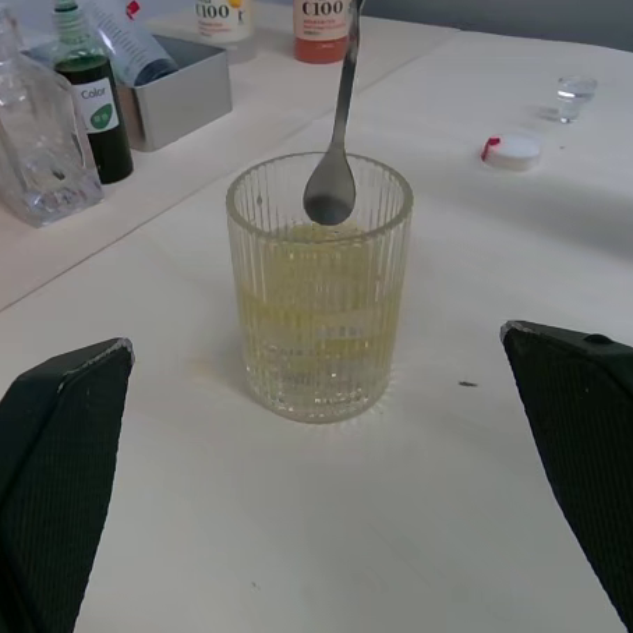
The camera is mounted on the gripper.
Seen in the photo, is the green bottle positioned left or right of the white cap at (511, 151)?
Left.

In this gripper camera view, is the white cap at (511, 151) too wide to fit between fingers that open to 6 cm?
No.

